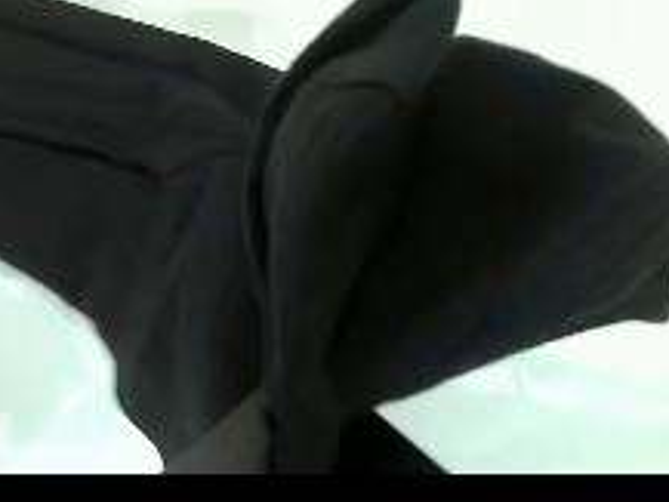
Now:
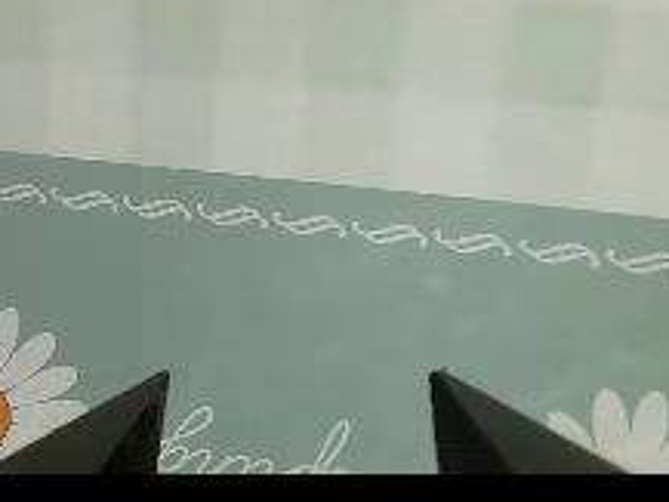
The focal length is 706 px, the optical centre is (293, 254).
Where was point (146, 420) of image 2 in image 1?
on the gripper
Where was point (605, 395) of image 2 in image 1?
out of view
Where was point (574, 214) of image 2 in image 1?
out of view
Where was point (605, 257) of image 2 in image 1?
out of view
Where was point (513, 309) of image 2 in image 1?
out of view
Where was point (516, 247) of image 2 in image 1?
out of view
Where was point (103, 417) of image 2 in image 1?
on the gripper
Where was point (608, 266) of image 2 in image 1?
out of view
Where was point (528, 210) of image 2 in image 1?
out of view
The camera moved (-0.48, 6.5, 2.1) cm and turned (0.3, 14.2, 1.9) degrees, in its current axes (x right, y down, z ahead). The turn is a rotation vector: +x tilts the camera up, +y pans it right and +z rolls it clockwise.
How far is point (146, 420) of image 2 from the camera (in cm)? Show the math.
In image 1: it moves with the camera, so can't triangulate
Depth by eye ≈ 17.2 cm
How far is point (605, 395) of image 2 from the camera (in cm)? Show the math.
In image 1: out of view, so can't triangulate
Depth by eye ≈ 30.7 cm
